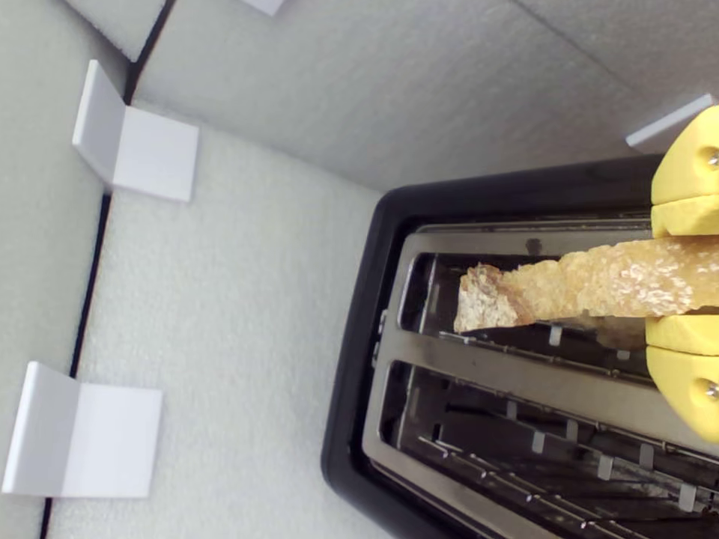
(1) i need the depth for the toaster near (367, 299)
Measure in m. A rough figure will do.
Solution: About 0.47 meters
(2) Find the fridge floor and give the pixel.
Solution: I don't see the fridge floor anywhere in the frame.
